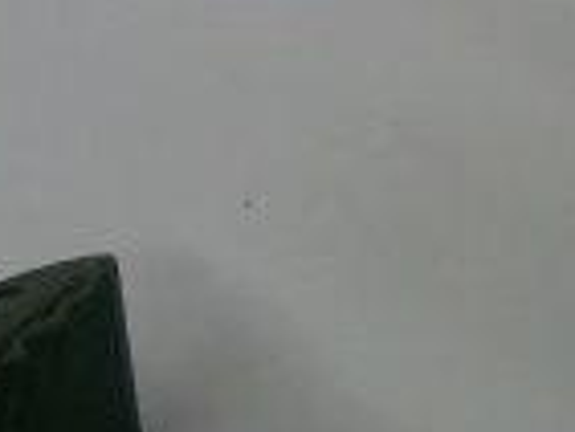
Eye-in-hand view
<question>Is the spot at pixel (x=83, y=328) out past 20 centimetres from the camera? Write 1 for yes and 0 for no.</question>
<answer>0</answer>
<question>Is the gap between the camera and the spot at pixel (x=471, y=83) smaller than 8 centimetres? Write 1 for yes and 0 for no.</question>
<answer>0</answer>
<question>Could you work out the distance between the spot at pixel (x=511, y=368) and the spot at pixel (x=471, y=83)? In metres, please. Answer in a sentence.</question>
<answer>The estimated distance from the spot at pixel (x=471, y=83) to the spot at pixel (x=511, y=368) is 0.039 metres.</answer>
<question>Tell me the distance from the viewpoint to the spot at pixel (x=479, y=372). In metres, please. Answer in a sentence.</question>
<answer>From the lens, the spot at pixel (x=479, y=372) is about 0.098 metres away.</answer>
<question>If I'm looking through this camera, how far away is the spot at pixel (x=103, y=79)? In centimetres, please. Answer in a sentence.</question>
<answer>The camera sees the spot at pixel (x=103, y=79) at a depth of 12.6 centimetres.</answer>
